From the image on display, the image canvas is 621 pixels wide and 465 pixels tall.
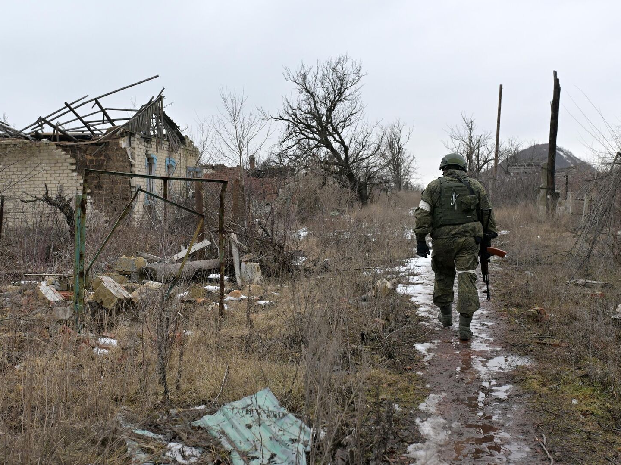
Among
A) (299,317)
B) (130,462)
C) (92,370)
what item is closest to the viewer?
(130,462)

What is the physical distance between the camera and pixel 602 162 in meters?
7.64

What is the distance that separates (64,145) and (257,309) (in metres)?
11.1

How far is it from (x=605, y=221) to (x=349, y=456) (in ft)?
20.7

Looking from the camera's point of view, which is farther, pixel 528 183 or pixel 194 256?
pixel 528 183

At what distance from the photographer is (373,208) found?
1626cm

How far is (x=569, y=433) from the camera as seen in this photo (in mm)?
3088

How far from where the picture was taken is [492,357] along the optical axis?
4.59 meters

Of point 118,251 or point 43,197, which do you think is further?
point 43,197

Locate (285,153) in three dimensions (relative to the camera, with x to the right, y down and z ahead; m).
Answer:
(-1.19, -3.75, 25.56)

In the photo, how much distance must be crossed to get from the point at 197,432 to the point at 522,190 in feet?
80.0

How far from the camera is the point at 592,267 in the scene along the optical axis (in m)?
7.99

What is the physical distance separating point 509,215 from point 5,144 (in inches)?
611

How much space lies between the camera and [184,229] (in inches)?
401

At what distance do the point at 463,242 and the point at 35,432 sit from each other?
13.1ft

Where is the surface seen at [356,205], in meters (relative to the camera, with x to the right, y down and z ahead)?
(1.14, -0.67, 13.20)

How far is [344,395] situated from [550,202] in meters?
14.2

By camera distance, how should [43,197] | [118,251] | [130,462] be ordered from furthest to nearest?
[43,197] > [118,251] > [130,462]

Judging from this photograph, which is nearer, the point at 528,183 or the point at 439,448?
the point at 439,448

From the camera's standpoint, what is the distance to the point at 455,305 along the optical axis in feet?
21.6

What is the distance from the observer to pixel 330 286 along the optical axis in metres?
5.30

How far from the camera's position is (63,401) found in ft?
9.85

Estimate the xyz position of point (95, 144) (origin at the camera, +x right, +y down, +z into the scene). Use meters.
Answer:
(-5.97, -2.44, 15.06)
